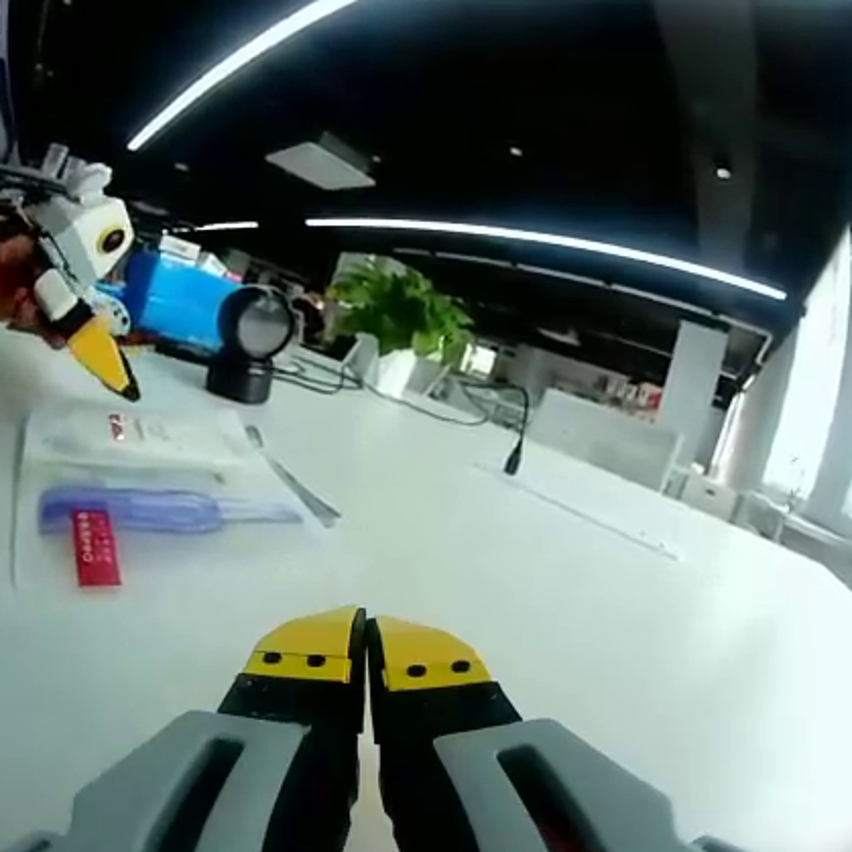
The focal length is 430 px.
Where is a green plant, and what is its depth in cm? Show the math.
Position in the image: (397, 308)
Edges: (338, 302), (471, 322)
Span in pixels = sqrt((471 - 338)**2 + (322 - 302)**2) = 134 px
Actual span ~ 32.2 cm
Depth = focal length * actual span / span in pixels = 430 * 32.2 / 134 = 103.3 cm
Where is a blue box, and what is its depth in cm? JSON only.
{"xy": [171, 297], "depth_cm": 70.8}
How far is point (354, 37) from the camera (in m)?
2.098
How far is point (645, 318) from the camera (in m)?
4.726
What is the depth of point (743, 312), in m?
3.587
